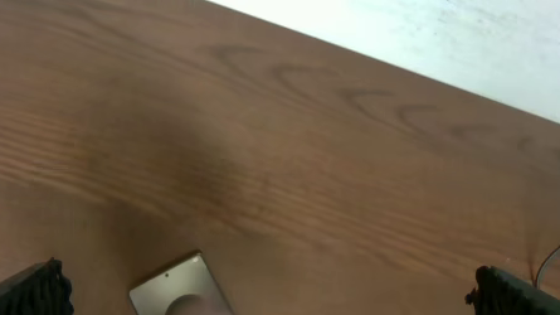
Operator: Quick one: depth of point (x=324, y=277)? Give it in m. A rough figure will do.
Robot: 0.45
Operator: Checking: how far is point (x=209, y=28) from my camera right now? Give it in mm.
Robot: 585
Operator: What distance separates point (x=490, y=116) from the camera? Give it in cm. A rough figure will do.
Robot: 71
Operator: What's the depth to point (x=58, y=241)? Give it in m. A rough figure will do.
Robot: 0.38
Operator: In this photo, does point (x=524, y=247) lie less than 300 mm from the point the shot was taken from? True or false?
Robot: false
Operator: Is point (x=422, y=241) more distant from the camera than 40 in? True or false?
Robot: false
